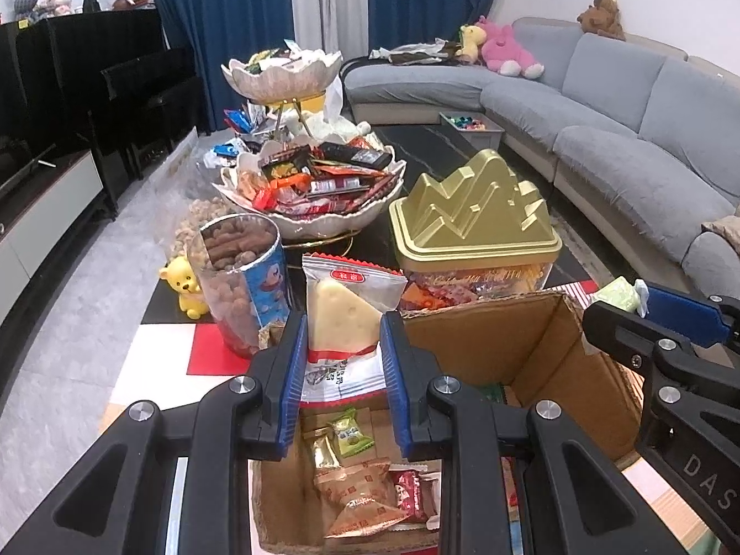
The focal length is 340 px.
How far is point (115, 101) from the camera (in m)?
1.235
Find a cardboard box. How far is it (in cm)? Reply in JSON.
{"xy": [523, 344], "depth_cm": 25.9}
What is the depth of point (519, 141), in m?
1.408
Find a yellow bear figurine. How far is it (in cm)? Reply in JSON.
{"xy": [176, 272], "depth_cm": 39.1}
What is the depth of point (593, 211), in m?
0.965
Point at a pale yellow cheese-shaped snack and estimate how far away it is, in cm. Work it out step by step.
Pixel: (342, 322)
Endpoints: (342, 352), (346, 288)
Size in pixels = √((346 − 342)² + (352 − 288)²) = 64 px
Actual size ≈ 2.3 cm
Distance = focal length × actual size / size in pixels = 340 × 2.3 / 64 = 12.2 cm
